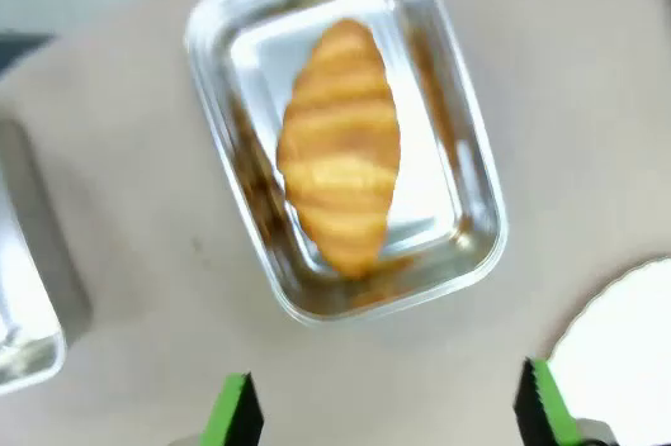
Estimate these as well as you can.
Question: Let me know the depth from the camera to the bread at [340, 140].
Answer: 8.9 in.

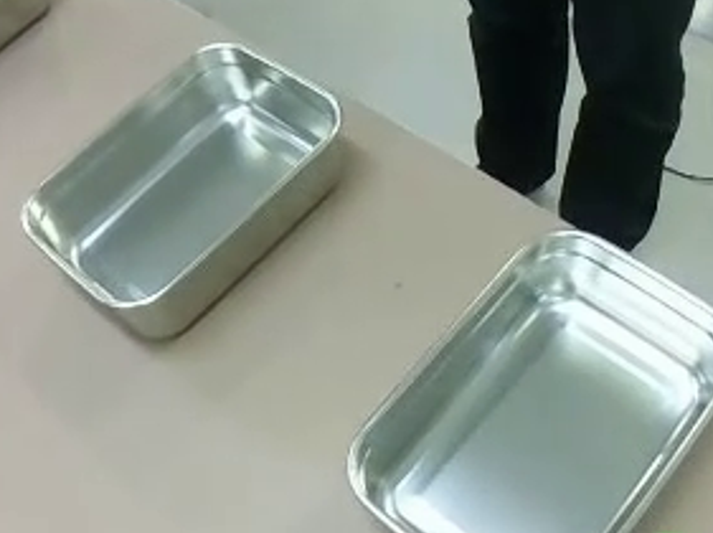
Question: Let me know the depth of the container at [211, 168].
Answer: 23.5 in.

